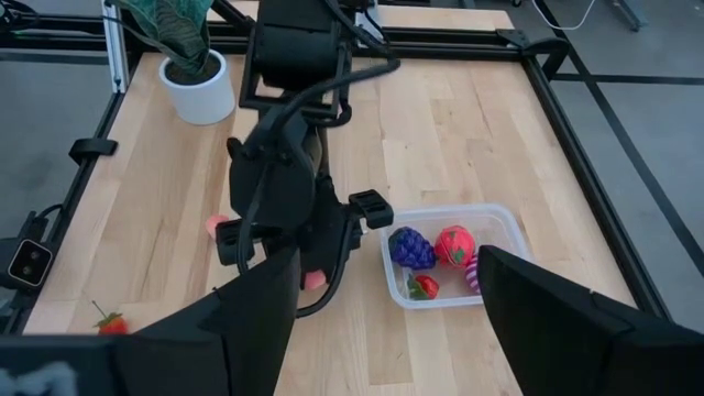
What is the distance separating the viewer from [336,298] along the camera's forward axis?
0.428m

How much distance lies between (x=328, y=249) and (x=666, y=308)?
433 mm

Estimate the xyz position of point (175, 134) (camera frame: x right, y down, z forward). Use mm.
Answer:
(-273, -99, 544)

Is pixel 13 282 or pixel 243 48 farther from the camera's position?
pixel 243 48

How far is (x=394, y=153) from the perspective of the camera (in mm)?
557

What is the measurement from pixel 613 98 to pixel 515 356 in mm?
2572

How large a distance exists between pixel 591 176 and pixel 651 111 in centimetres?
208.7

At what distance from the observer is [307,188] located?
24.4cm

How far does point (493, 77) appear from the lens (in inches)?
26.67

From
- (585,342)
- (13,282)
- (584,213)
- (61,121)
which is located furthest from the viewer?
(61,121)

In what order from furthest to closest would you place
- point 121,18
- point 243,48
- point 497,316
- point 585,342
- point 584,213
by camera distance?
point 243,48
point 121,18
point 584,213
point 497,316
point 585,342

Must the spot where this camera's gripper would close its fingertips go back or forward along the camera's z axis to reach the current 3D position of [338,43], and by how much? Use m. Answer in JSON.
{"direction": "forward", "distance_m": 0.165}

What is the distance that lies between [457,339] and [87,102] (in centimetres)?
197.0

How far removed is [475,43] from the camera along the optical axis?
28.25 inches

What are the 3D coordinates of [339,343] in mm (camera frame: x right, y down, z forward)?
(-16, 163, 400)

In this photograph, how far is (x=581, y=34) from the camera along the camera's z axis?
2421 mm

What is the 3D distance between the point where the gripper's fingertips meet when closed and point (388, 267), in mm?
306

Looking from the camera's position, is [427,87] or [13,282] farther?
[427,87]

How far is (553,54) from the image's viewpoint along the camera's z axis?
2.309 feet

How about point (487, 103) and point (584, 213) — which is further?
point (487, 103)

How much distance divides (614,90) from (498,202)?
2196mm

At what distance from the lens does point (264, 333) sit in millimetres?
76

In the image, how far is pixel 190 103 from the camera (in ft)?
1.713

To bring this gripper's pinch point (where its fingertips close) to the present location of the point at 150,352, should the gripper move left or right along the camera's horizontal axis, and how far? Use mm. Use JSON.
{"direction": "left", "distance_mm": 34}

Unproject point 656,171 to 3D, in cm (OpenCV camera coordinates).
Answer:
(154.0, -14.4, 178.9)

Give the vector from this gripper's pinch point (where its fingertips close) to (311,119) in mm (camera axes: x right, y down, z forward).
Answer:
(-42, -79, 160)

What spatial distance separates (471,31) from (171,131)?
601mm
